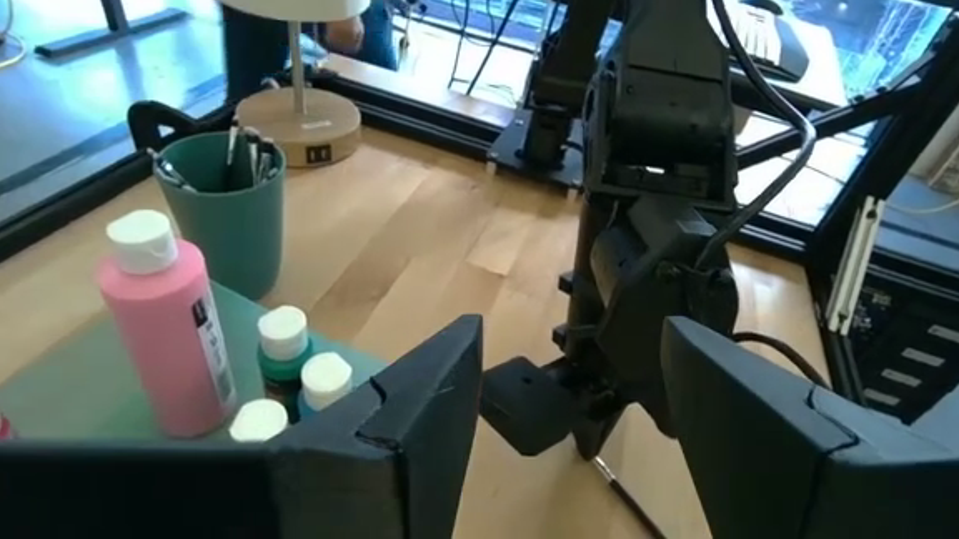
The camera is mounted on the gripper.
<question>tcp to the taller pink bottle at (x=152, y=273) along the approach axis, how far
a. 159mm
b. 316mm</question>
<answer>a</answer>
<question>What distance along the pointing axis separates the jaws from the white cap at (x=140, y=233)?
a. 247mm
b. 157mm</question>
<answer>b</answer>
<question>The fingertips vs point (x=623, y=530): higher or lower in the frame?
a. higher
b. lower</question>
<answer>a</answer>
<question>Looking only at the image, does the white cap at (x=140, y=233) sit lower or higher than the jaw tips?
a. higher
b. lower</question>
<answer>a</answer>
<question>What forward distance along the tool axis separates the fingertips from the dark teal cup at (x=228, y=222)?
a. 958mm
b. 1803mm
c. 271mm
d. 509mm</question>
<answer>c</answer>
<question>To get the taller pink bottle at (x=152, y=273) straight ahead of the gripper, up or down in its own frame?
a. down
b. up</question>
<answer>a</answer>
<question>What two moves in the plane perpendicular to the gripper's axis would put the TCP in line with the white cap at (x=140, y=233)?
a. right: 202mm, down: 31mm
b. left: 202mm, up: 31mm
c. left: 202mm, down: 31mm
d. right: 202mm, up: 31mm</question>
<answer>c</answer>
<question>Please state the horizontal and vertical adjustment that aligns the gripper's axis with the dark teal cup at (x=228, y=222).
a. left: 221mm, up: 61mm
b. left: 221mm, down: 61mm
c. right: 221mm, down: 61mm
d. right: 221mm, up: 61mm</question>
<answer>b</answer>
